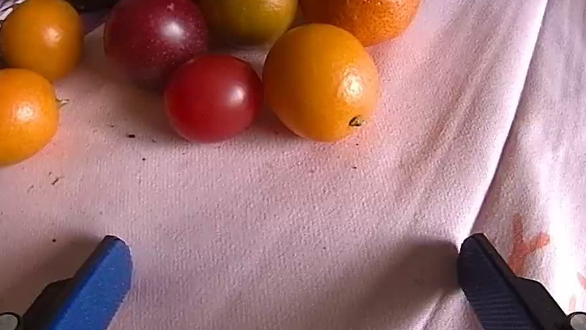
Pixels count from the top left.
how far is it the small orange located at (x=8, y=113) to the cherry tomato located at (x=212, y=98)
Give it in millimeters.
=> Estimated: 73 mm.
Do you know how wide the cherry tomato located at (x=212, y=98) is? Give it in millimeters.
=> Roughly 31 mm.
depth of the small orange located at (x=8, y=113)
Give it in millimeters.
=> The small orange located at (x=8, y=113) sits about 112 mm away.
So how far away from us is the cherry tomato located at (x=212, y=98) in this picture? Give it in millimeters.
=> Roughly 118 mm.
